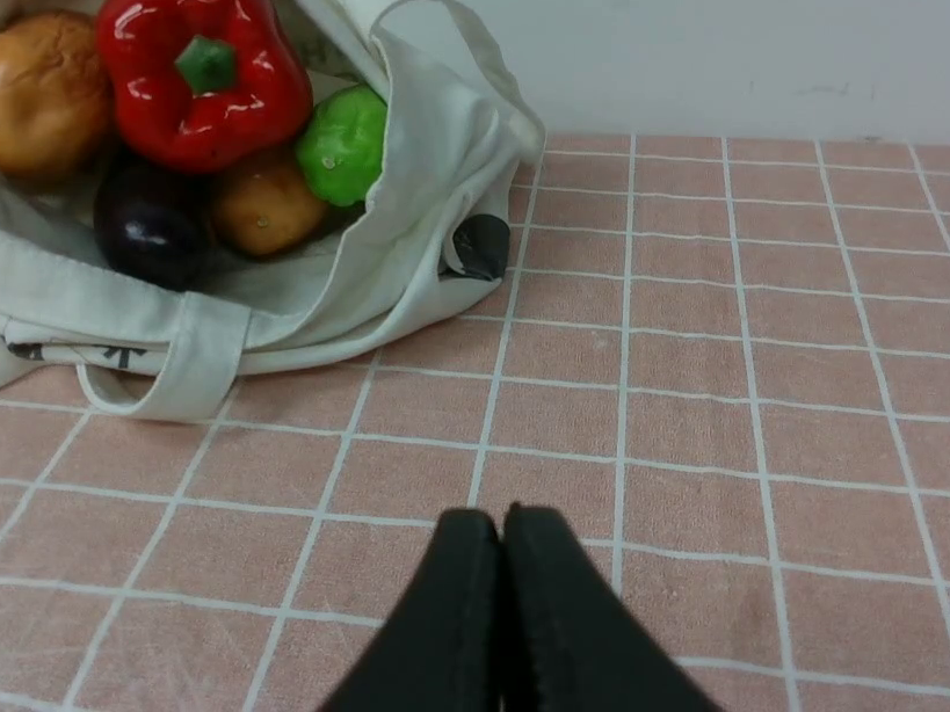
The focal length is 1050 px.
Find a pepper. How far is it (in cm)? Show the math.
Position in the image: (203, 62)
Endpoints: (114, 91), (290, 46)
Span in pixels = √((290 - 114)² + (91 - 46)²) = 182 px
Real span ≈ 6.9 cm
Depth = focal length · real span / span in pixels = 1050 · 6.9 / 182 = 39.8 cm
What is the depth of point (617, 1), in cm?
55.4
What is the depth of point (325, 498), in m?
0.354
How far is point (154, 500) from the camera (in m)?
0.352
